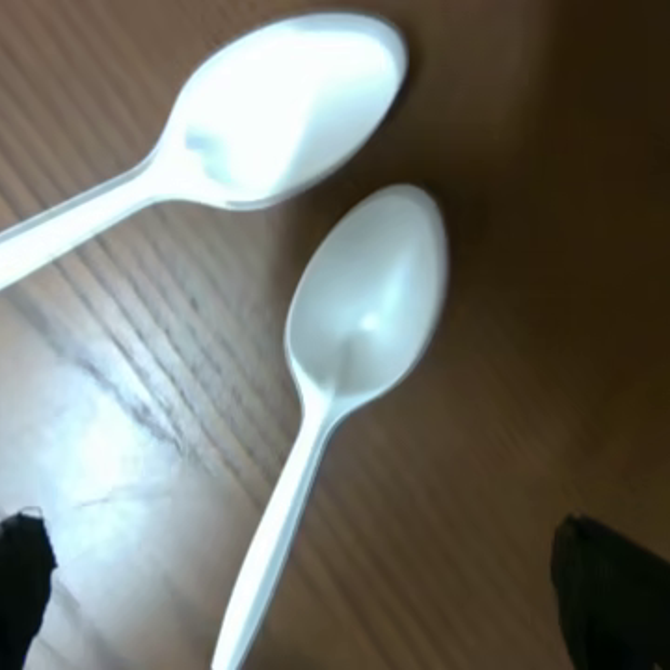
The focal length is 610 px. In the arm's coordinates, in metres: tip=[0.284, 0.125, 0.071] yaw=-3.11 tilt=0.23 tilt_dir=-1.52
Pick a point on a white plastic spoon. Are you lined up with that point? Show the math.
White plastic spoon: at (283, 101)
Spot straight below the gripper: (292, 387)
Offset right in the image ≈ -0.003 m
Offset up in the image ≈ 0.077 m
Image right, in the arm's axes = (cos(yaw), sin(yaw)) = (cos(-3.11), sin(-3.11)) = (-1.000, -0.032)
Image up, in the arm's axes = (-sin(yaw), cos(yaw)) = (0.032, -1.000)
Move = offset right × image right + offset up × image up = -0.003 × (-1.000, -0.032) + 0.077 × (0.032, -1.000) = (0.005, -0.077) m
Goal = tip + move = (0.284, 0.125) + (0.005, -0.077) = (0.289, 0.048) m
Distance to move = √(0.005² + (-0.077)²) = 0.077 m
Lined up (within 0.02 m)? 0.077 ≥ 0.02, so no
